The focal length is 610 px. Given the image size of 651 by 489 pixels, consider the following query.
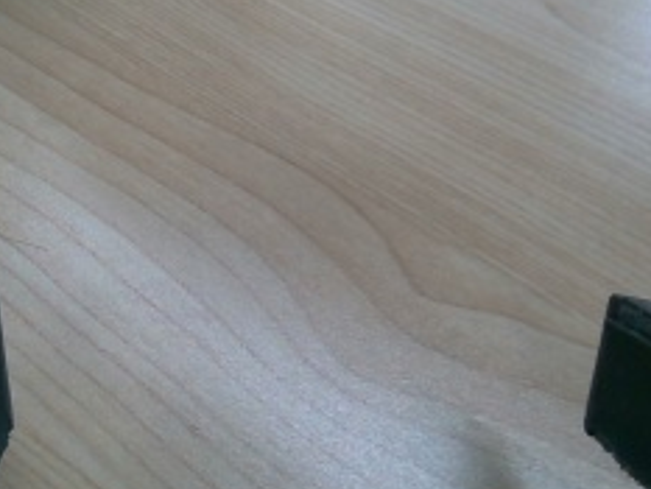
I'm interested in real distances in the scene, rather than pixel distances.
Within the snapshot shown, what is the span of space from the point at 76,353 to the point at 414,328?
7.2 cm

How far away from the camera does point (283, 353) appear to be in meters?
0.13

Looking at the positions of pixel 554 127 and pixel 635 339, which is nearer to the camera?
pixel 635 339

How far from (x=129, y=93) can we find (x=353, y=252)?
7.8 centimetres

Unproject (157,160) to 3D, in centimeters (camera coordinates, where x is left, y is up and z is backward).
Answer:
(4.3, 2.1, -15.2)

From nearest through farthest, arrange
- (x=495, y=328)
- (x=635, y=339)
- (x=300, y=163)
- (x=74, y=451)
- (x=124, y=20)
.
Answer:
1. (x=635, y=339)
2. (x=74, y=451)
3. (x=495, y=328)
4. (x=300, y=163)
5. (x=124, y=20)

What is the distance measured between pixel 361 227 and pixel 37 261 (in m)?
0.08

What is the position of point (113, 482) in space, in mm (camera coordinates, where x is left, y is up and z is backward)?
(40, -45, -109)

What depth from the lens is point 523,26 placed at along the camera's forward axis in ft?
0.62

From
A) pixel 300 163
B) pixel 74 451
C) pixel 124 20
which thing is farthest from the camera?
pixel 124 20

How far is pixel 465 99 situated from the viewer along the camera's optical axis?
17.2cm

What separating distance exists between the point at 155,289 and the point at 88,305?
15 mm

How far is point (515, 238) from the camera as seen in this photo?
0.485 feet

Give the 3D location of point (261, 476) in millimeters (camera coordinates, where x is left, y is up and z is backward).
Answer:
(12, -44, -112)

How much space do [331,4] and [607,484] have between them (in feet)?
0.48

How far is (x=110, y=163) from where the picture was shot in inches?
5.93

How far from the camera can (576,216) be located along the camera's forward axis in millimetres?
153

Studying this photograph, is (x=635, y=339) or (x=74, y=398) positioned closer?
(x=635, y=339)

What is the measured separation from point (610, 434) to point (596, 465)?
0.04 metres

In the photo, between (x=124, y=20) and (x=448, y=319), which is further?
(x=124, y=20)

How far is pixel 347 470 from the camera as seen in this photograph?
0.377ft

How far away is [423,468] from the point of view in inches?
4.59

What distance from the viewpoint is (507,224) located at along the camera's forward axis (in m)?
0.15
